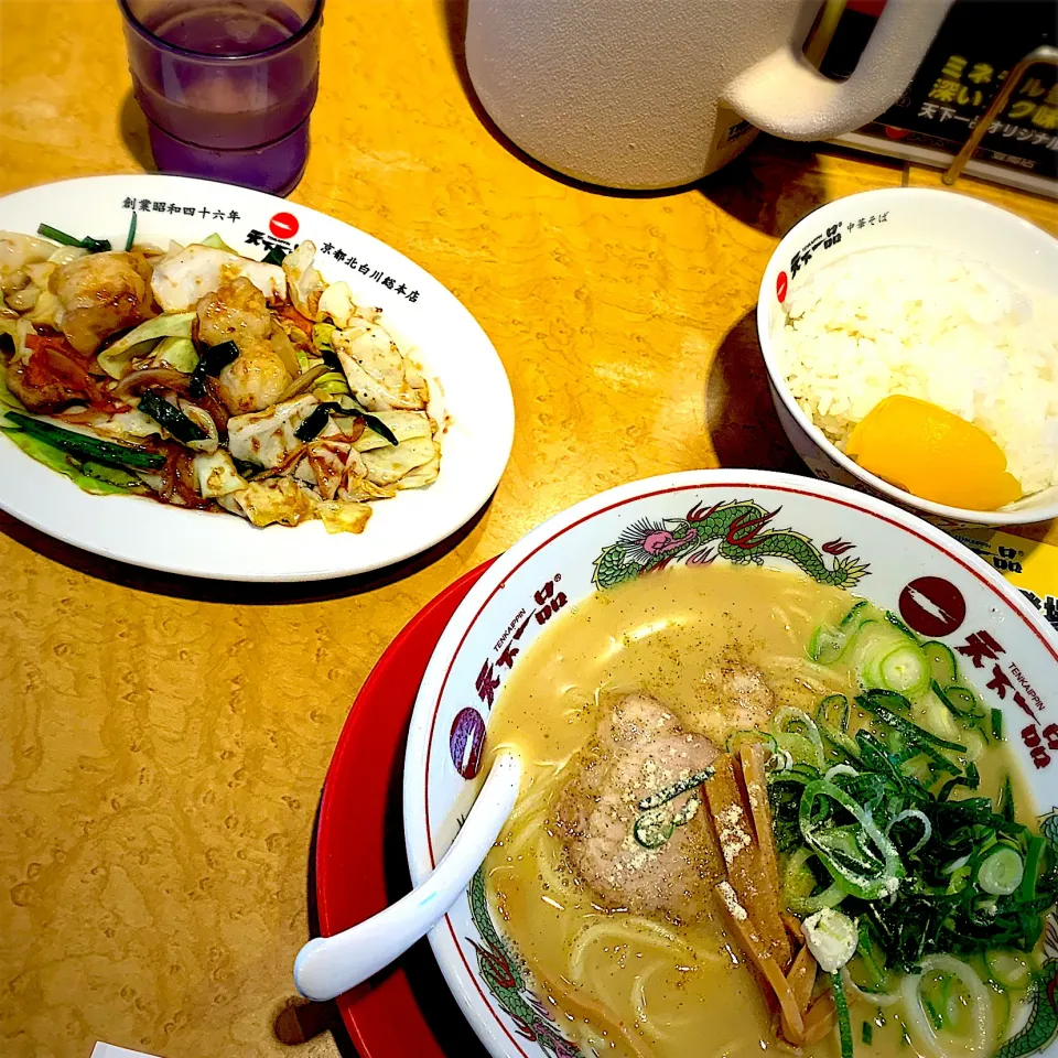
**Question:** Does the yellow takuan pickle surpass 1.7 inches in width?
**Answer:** No

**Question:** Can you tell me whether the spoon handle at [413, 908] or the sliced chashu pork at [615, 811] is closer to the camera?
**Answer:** The spoon handle

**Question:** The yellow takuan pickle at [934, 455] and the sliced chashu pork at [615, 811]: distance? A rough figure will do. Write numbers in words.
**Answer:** Seven inches

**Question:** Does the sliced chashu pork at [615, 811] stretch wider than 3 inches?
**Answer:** No

